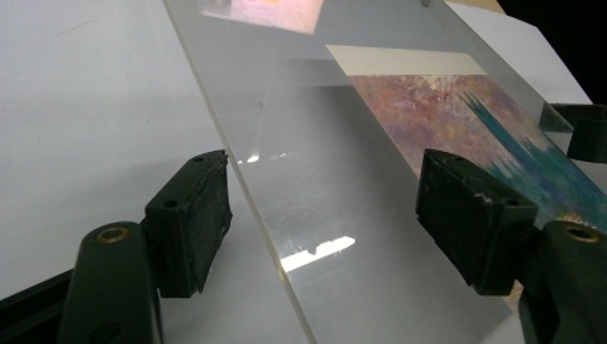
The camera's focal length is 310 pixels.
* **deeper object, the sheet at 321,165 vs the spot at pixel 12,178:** The sheet at 321,165.
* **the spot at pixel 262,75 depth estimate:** 15.8 centimetres.
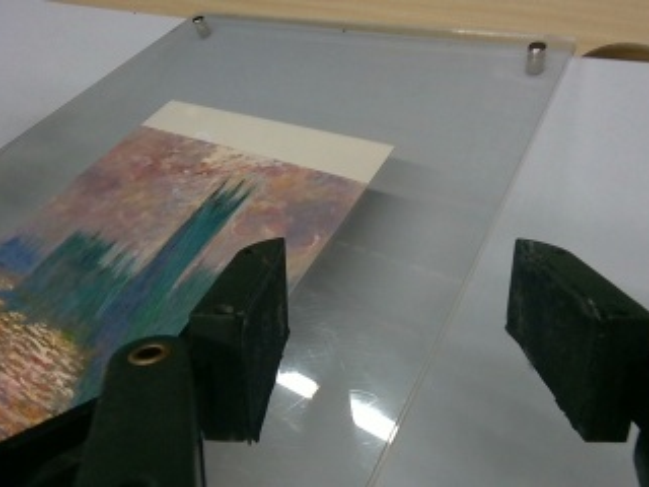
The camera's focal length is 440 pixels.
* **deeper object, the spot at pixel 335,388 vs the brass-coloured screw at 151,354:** The spot at pixel 335,388.
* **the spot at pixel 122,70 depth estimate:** 31.9 centimetres.
